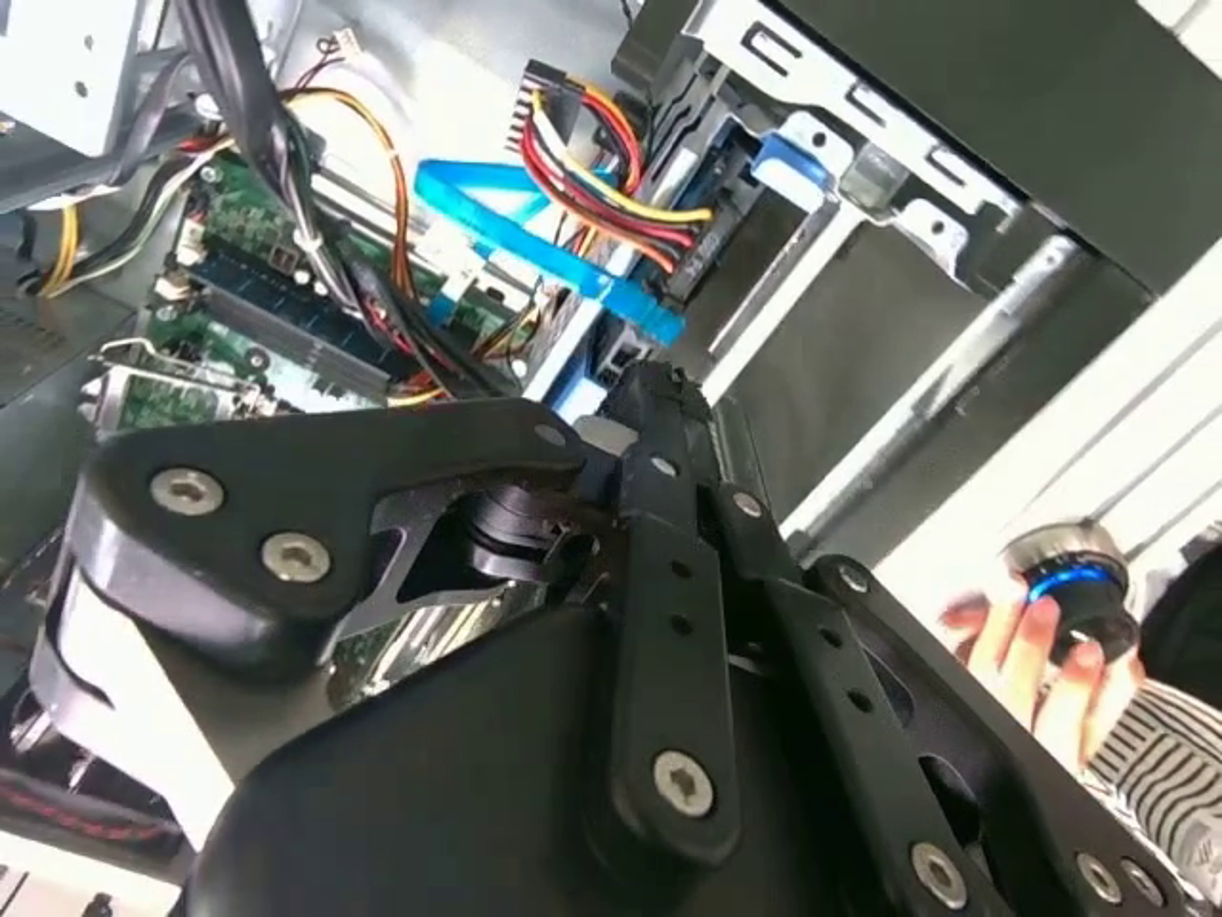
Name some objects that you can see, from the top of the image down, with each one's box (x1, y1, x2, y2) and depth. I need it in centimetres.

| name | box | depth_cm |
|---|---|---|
| black cable bundle | [178, 0, 510, 397] | 18.7 |
| black cable bundle | [107, 52, 189, 185] | 23.3 |
| green circuit board | [200, 157, 510, 340] | 32.2 |
| black cable bundle | [17, 157, 191, 296] | 32.0 |
| green circuit board | [145, 306, 382, 413] | 35.0 |
| green circuit board | [118, 378, 220, 430] | 37.3 |

